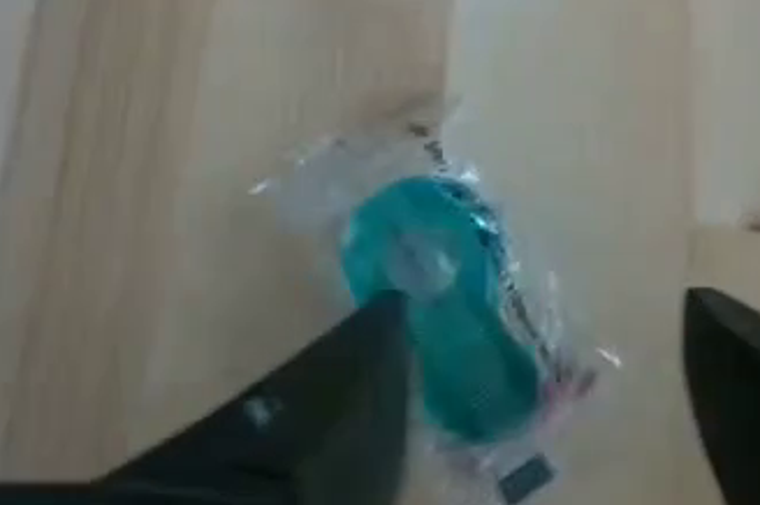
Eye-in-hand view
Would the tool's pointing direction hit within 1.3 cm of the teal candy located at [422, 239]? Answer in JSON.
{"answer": false}

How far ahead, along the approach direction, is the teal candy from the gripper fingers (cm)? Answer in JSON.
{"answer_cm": 1.2}

